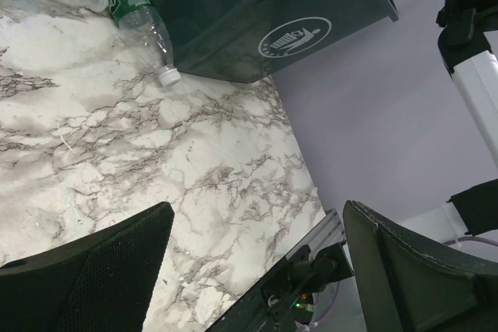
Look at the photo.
- To spot the bottle at pixel [135, 15] near the beginning of an edge-to-edge sweep of the photo, should the sweep begin at the left or right edge? Answer in JSON.
- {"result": "left"}
- Is the bottle at pixel [135, 15]'s pixel x-coordinate less than half the image width? Answer in JSON.
- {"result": "yes"}
